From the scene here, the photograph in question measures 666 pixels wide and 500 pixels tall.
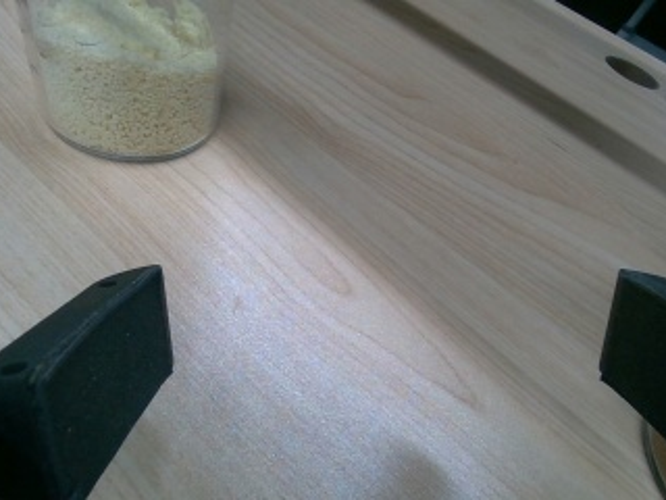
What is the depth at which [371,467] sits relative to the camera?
0.357 ft

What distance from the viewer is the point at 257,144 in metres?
0.174

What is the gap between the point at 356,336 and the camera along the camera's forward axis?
5.18 inches

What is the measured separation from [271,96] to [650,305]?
0.543 feet

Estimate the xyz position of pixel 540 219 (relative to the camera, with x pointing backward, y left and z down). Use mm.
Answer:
(-196, -91, -13)

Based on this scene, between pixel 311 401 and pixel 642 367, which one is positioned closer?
pixel 642 367

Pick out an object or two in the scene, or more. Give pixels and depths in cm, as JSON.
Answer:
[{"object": "jar", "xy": [127, 80], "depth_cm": 13.0}]

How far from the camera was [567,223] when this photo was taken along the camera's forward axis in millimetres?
200

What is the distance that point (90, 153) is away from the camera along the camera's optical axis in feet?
0.485

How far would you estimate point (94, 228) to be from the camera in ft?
0.429

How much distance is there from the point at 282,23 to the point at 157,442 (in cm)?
22.1

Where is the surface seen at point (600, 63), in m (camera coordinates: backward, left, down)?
(-0.362, -0.219, -0.152)

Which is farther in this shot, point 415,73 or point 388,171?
point 415,73

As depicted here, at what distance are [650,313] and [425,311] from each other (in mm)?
75

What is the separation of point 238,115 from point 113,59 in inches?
2.42

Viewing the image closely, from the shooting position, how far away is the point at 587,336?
0.518 ft

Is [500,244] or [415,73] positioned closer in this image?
[500,244]

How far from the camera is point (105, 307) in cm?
6.5
